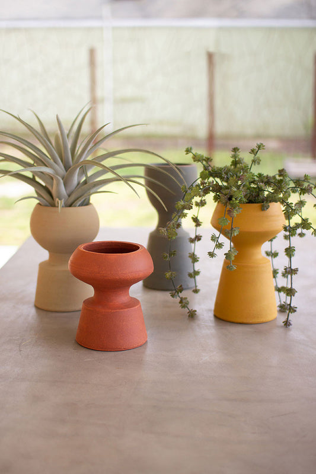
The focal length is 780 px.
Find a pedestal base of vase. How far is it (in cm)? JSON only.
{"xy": [111, 326], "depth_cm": 127.5}
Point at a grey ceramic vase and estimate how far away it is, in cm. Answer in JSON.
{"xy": [163, 218], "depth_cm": 159.8}
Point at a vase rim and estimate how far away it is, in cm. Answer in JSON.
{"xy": [111, 247], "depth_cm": 136.0}
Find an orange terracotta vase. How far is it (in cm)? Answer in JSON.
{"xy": [251, 266], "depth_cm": 138.0}
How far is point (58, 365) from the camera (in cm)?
122.6
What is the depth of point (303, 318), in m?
1.421
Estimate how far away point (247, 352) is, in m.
1.279
